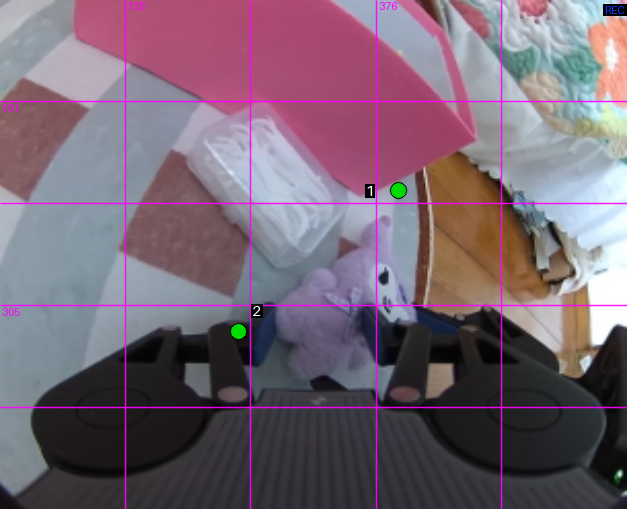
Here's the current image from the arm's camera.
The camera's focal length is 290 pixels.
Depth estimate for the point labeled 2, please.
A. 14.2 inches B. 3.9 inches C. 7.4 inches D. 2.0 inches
B.

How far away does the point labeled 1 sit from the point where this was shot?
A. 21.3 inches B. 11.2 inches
B.

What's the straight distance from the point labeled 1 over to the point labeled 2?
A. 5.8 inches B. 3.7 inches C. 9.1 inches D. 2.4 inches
C.

